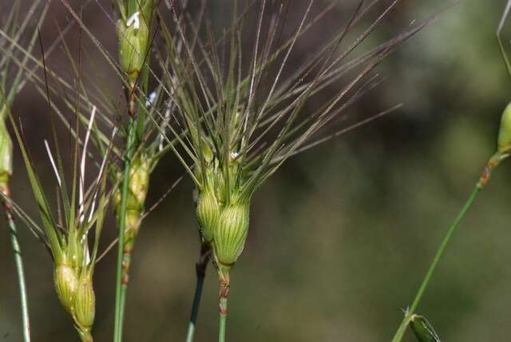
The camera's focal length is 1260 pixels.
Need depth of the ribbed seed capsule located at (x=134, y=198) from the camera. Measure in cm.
About 19.1 cm from the camera.
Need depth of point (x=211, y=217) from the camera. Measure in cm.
About 17.4 cm from the camera.
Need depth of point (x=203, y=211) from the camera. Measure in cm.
About 17.4 cm from the camera.
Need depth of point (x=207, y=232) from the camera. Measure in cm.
About 17.4 cm from the camera.
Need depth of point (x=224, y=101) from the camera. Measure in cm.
About 17.9 cm from the camera.
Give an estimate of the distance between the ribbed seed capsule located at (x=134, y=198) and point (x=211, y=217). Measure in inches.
It comes to 0.8 in.
